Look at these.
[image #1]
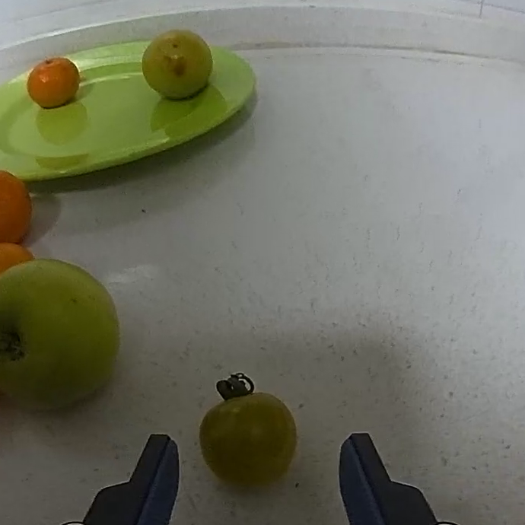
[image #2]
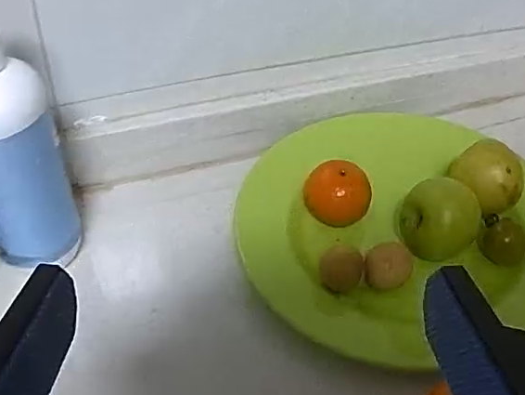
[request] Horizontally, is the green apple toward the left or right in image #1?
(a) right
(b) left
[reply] b
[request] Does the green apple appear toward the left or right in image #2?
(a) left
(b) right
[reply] b
